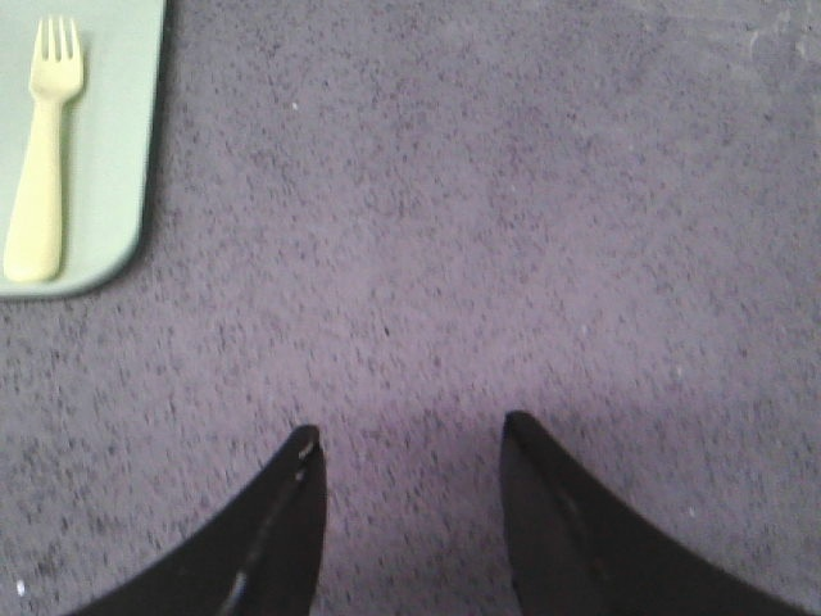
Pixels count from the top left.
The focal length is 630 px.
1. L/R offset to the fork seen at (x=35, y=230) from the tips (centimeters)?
Just about 17.0 centimeters left.
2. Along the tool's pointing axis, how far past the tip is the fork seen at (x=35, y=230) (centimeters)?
About 17.7 centimeters.
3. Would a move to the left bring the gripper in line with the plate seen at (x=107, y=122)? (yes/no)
Yes
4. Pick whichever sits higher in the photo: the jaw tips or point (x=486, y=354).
In the photo, point (x=486, y=354) appears higher than the jaw tips.
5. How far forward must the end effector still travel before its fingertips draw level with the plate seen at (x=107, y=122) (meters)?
Close to 0.232 meters.
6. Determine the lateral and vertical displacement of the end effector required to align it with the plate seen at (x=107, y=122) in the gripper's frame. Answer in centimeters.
It's 15.6 centimeters left and 3.9 centimeters up in the gripper's frame.
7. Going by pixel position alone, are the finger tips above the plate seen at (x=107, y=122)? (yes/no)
No.
